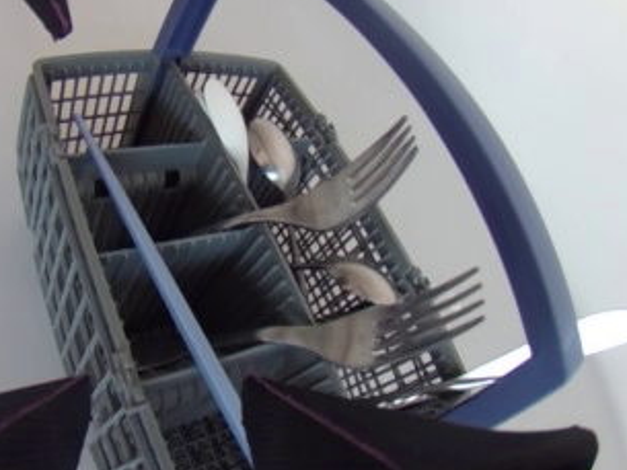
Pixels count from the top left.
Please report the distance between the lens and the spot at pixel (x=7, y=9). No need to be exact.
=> Around 360 millimetres.
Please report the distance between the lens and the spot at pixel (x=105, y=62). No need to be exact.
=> Around 207 millimetres.
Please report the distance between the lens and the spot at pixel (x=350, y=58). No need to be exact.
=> Around 626 millimetres.
